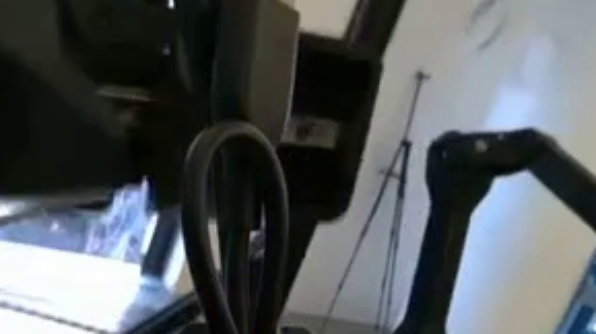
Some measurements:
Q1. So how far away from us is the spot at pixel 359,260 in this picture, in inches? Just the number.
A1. 156.2

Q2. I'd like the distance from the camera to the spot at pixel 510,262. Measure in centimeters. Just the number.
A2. 347.8

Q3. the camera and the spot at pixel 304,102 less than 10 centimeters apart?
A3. no

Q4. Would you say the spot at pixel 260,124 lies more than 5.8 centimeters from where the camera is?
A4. yes

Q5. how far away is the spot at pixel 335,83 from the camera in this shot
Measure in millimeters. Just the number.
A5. 230

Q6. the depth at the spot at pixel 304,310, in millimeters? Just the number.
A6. 3926

